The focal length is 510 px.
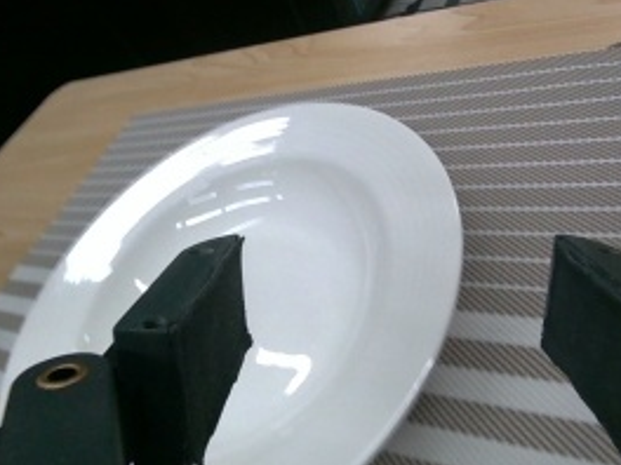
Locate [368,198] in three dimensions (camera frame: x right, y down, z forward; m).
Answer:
(0.024, -0.014, 0.214)

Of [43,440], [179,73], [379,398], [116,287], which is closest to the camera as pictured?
[43,440]

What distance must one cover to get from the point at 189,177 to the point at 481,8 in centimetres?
20.3

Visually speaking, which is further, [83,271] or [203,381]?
[83,271]

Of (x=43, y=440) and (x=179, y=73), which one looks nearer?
(x=43, y=440)

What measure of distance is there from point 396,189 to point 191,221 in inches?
4.74

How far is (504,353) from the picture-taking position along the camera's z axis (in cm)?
17.5

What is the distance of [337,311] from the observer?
212 millimetres

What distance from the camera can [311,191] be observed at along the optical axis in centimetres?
24.5

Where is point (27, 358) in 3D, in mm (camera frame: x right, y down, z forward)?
(-128, 57, 242)

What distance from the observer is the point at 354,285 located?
213 mm

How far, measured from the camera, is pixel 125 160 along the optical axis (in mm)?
401

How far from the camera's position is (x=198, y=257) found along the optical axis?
9.3cm

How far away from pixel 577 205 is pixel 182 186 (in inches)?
7.55

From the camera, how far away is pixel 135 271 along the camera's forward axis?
0.874 feet

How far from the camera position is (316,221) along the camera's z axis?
0.243 meters

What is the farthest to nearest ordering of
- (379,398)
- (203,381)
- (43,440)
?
(379,398) → (203,381) → (43,440)

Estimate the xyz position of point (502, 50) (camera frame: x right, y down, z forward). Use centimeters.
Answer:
(10.6, -10.1, 27.5)

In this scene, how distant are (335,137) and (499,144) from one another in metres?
0.078

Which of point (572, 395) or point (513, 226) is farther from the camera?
point (513, 226)

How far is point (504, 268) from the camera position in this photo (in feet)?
0.640

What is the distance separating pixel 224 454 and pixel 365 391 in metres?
0.070

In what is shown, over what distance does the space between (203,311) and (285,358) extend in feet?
0.462
